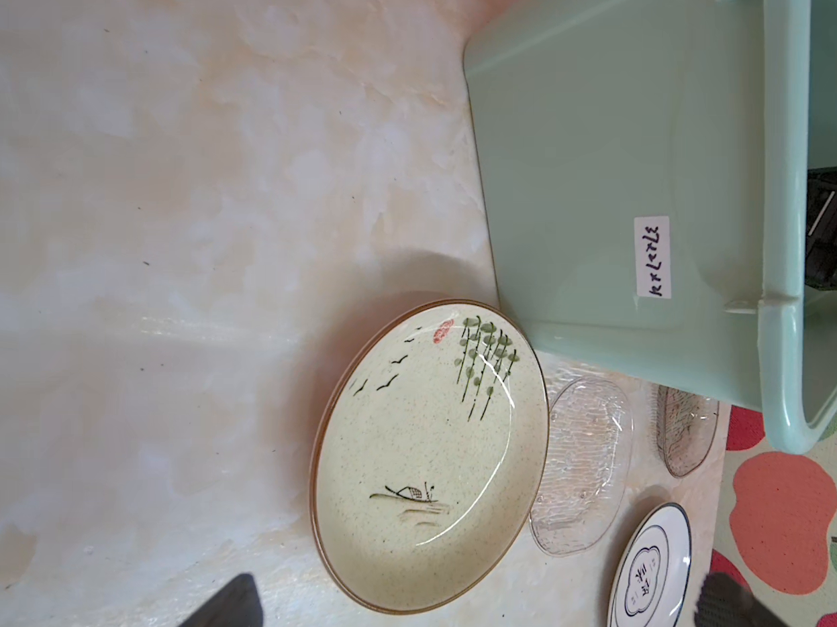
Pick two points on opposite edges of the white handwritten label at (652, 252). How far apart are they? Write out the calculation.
True size: about 3.7 cm
Edge pixels: (652, 217), (653, 297)
Size in pixels = sqrt((653 - 652)^2 + (297 - 217)^2) = 80 px
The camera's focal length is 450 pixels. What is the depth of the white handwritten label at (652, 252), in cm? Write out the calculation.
Distance from the camera = focal length * true size / size in pixels = 450 * 3.7 / 80 = 20.8 cm
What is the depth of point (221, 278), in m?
0.21
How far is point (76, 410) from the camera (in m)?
0.18
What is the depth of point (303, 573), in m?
0.26
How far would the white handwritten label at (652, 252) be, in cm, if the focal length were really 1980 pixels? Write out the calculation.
Distance from the camera = focal length * true size / size in pixels = 1980 * 3.7 / 80 = 91.6 cm
